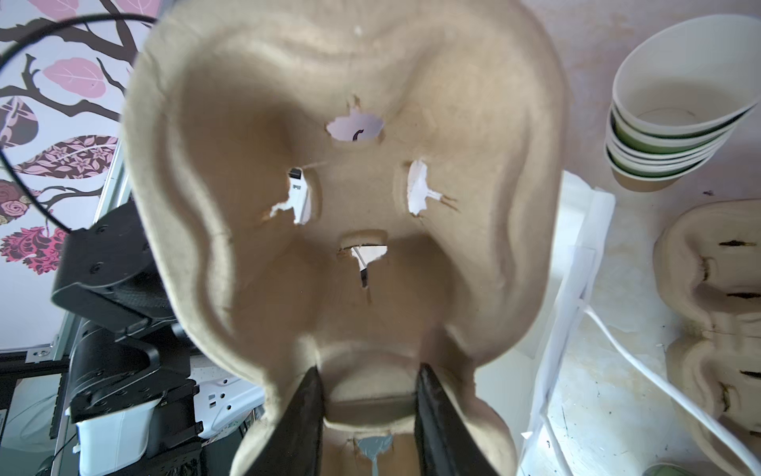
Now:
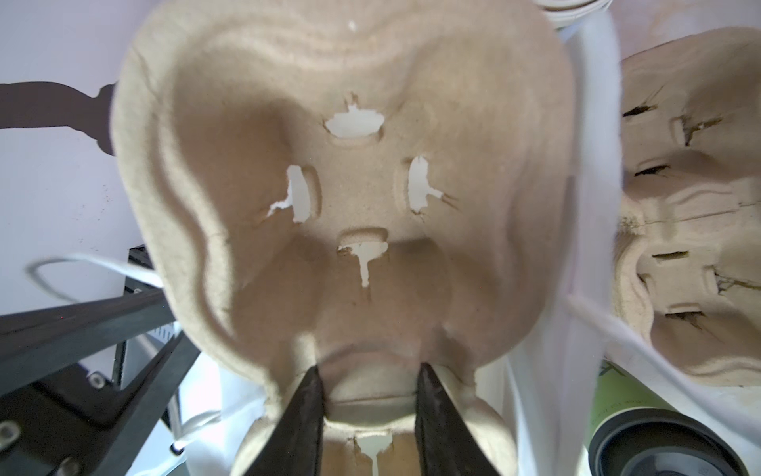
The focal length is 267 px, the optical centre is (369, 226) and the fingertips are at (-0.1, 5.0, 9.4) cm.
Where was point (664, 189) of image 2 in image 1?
[739, 309]
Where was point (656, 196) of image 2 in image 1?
[729, 312]
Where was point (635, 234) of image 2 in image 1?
[703, 337]
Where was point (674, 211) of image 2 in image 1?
[742, 327]
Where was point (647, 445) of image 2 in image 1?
out of view
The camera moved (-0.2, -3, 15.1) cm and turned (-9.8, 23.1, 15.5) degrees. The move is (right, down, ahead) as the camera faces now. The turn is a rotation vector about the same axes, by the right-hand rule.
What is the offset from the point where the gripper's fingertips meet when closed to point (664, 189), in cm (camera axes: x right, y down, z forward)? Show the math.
Same point in image 1: (739, 309)
Lens distortion: small
Corrected for the turn = (739, 309) rotated by (9.8, -23.1, -15.5) degrees = (530, 186)
Disparity in x = 530 - 664 = -134 px
Pixels from centre = 530 - 369 = 161 px
Depth = (focal length * move right - pixels from centre * move ahead) / disparity = (267 * (-0.2) - 161 * 15.1) / (-134) = (-53.4 - 2431.1) / (-134) = -2484.5 / (-134) = 18.5 cm
Right of the camera ~ 20.5 cm
Down from the camera ~ -2.3 cm
Offset = (right, down, depth) - fingertips = (20.5, -2.3, 18.5) - (-0.1, 5.0, 9.4) = (20.6, -7.3, 9.1) cm
Is that point where the fingertips would close? no
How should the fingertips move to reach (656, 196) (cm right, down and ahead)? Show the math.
Same point in image 1: (729, 312)
Lens distortion: small
Corrected for the turn = (729, 312) rotated by (9.8, -23.1, -15.5) degrees = (525, 190)
Disparity in x = 525 - 656 = -131 px
Pixels from centre = 525 - 369 = 156 px
Depth = (focal length * move right - pixels from centre * move ahead) / disparity = (267 * (-0.2) - 156 * 15.1) / (-131) = (-53.4 - 2355.6) / (-131) = -2409 / (-131) = 18.4 cm
Right of the camera ~ 19.8 cm
Down from the camera ~ -1.9 cm
Offset = (right, down, depth) - fingertips = (19.8, -1.9, 18.4) - (-0.1, 5.0, 9.4) = (19.9, -6.9, 9.0) cm
Is that point where the fingertips would close? no
